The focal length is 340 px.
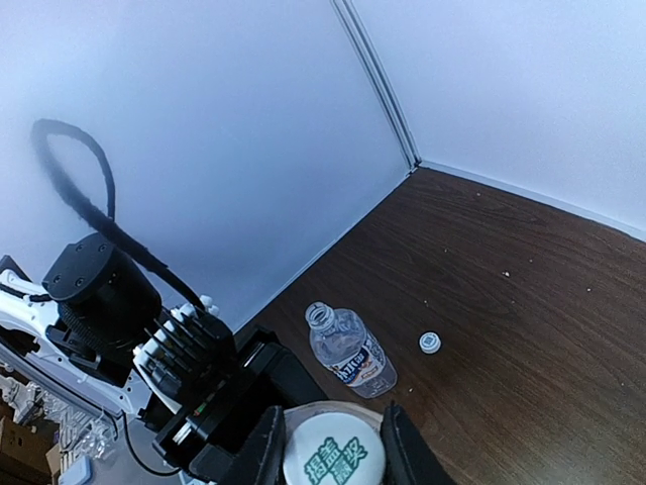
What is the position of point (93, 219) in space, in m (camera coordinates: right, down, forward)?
(-0.419, -0.037, 0.513)

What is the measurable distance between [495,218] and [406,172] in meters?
0.313

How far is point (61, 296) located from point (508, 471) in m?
0.461

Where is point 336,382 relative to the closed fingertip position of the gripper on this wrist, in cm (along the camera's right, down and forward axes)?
(1.2, 16.8, 41.5)

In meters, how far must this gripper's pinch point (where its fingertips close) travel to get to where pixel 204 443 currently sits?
0.107

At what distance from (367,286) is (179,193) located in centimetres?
38.8

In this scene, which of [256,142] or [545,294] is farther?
[256,142]

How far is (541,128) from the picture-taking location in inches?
18.74

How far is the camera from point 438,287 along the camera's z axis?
1.786 feet

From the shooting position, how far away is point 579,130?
41.3 cm

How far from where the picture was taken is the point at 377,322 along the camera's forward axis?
1.819 feet

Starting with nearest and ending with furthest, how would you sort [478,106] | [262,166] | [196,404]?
[196,404], [478,106], [262,166]

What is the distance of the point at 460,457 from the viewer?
1.126 ft

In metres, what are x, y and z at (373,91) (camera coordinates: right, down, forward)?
(0.106, -0.343, 0.735)

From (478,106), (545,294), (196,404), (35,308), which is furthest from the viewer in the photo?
(478,106)

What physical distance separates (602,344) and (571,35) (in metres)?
0.416

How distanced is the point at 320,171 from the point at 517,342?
51.4cm

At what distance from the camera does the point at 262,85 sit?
23.70 inches

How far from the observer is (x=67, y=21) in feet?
1.214

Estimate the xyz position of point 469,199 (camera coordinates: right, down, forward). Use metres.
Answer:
(0.286, -0.083, 0.649)

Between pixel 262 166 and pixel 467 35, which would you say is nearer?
pixel 467 35

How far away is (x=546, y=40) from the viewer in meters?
0.362

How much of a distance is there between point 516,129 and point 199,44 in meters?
0.584

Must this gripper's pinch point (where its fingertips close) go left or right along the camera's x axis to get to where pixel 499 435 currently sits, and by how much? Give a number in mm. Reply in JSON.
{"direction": "right", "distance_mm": 209}

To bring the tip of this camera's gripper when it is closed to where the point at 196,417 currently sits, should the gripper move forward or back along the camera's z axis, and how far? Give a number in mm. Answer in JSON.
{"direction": "forward", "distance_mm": 62}

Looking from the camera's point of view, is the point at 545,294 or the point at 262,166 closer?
the point at 545,294

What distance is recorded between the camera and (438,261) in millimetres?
583
